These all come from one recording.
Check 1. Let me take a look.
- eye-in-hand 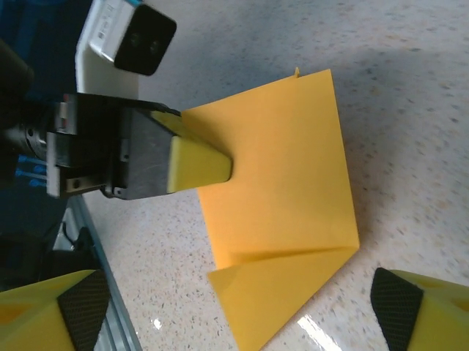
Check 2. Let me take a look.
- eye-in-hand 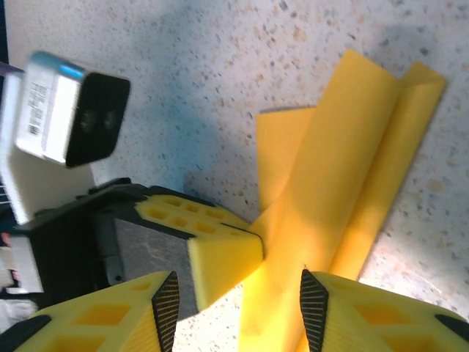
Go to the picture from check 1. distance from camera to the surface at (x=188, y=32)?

It's 42.3 cm away.

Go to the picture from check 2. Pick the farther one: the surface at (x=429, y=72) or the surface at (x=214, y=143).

The surface at (x=214, y=143), I'd say.

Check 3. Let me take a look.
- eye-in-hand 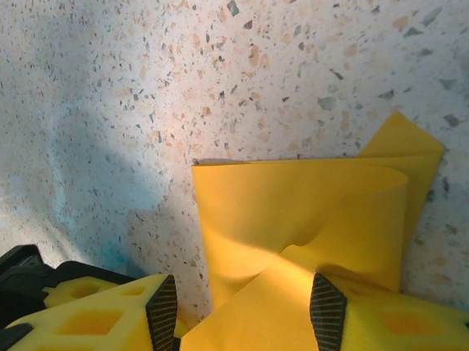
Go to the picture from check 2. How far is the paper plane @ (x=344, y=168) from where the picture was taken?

Roughly 10.6 cm.

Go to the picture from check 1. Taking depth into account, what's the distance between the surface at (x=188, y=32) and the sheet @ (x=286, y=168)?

Just about 34.8 cm.

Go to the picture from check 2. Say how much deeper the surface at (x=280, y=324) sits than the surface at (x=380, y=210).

The surface at (x=280, y=324) is farther by 2.4 cm.

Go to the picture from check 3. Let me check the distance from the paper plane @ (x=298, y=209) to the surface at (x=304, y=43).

That's roughly 4.4 cm.

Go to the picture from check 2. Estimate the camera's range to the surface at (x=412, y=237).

Its depth is about 10.3 cm.

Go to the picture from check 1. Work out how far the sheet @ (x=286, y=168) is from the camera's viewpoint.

About 16.5 cm.

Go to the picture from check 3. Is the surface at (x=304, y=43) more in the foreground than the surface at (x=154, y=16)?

Yep

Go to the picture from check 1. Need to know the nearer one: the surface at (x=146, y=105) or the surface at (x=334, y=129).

Pretty sure it's the surface at (x=334, y=129).

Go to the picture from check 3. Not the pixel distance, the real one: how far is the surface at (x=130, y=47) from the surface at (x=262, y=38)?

Somewhere around 6.4 cm.

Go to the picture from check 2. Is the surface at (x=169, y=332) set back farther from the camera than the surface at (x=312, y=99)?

Nope

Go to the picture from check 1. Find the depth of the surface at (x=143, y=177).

That's 17.5 cm.

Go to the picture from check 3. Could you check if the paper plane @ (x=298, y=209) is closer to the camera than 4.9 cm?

Nope

